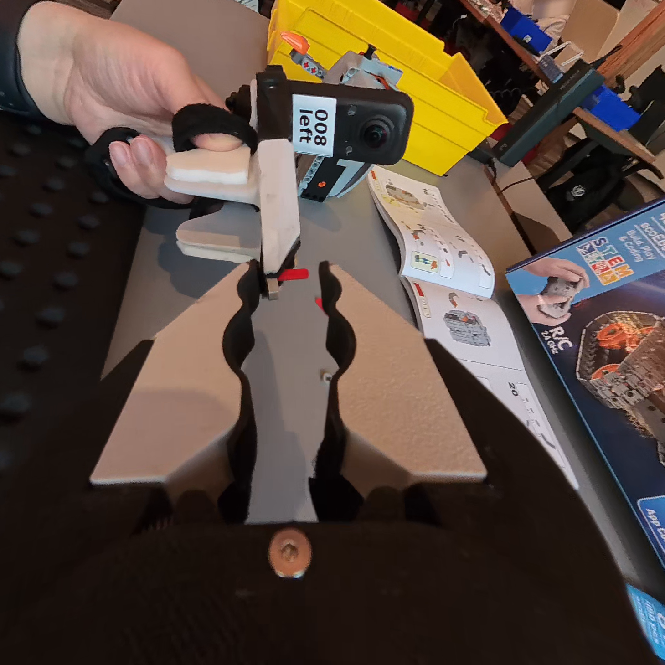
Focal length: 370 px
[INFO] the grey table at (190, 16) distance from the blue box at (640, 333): 60.0 cm.
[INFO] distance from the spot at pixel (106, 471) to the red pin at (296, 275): 10.1 cm.
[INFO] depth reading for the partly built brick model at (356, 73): 27.3 cm.
